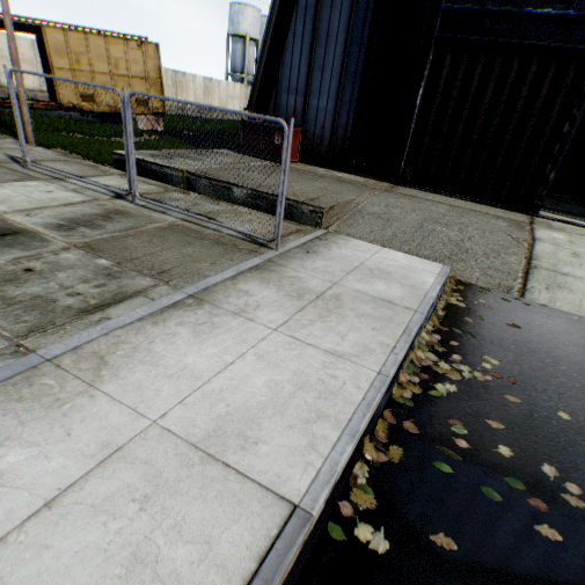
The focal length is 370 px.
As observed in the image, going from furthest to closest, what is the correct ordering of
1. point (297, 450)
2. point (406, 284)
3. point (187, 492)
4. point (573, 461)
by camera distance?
point (406, 284) > point (573, 461) > point (297, 450) > point (187, 492)

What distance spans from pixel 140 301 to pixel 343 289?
2.93m

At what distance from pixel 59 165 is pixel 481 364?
11.8 metres

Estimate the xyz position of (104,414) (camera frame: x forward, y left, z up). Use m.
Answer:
(3.03, 1.51, -1.00)

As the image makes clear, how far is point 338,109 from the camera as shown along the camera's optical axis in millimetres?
13827

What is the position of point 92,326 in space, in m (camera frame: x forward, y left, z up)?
(4.13, 2.16, -0.38)

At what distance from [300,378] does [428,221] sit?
22.5 ft

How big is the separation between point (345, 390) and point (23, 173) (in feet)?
32.8

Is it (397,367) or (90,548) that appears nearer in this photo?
(90,548)

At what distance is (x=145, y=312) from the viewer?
4511 mm

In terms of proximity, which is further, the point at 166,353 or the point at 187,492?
the point at 166,353

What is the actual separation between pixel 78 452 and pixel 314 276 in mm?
4210

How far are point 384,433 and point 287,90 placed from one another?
1433cm

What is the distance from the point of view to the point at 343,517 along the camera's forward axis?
264 centimetres

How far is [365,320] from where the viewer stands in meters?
5.01

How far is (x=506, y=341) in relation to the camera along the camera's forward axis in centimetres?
539

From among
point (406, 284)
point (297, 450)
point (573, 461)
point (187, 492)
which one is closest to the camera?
point (187, 492)

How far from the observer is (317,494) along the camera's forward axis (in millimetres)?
2573

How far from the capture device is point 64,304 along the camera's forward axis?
446cm

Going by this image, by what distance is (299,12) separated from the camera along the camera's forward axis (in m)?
13.5

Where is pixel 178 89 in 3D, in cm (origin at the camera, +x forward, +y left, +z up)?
(3651, 1047, 1879)

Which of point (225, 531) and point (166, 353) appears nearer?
point (225, 531)

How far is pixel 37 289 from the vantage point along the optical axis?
15.4ft
